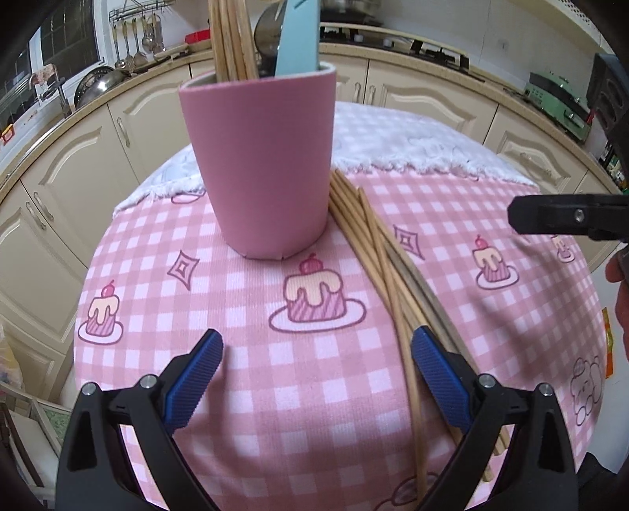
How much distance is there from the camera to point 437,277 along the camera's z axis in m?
0.152

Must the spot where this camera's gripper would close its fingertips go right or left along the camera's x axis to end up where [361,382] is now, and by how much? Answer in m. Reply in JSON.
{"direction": "right", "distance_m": 0.023}

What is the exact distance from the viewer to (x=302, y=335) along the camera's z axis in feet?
0.421

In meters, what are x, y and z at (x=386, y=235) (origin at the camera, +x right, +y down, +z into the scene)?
(0.049, -0.020, 0.165)

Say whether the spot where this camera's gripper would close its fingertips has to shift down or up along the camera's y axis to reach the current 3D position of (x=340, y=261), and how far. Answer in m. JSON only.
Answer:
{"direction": "up", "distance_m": 0.036}

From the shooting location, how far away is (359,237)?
164 mm

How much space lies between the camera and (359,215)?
177mm

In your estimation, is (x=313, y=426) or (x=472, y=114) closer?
(x=313, y=426)

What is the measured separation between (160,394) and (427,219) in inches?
8.13

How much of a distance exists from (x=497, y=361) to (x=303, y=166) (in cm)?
16.7

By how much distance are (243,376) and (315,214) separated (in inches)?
4.02

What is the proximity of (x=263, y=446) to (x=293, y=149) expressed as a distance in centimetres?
14.3

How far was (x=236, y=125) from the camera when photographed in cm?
8.3

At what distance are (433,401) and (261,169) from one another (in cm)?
14.8

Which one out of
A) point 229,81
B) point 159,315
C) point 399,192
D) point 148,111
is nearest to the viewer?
point 229,81

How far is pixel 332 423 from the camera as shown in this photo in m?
0.101

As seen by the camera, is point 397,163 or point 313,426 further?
point 397,163

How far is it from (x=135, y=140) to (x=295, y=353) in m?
1.083

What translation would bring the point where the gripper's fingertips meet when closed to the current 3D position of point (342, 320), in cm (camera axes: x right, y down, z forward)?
(1.5, -0.2, 0.4)

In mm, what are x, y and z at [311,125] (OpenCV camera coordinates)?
(-3, -61, 95)

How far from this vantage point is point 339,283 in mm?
148

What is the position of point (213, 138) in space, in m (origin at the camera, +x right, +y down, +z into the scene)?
(-0.045, -0.054, 0.089)

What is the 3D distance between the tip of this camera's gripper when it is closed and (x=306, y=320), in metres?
0.007

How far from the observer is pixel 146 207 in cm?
18.5

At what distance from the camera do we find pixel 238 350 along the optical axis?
12.1cm

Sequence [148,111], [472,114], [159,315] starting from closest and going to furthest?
1. [159,315]
2. [472,114]
3. [148,111]

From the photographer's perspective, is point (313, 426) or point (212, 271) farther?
point (212, 271)
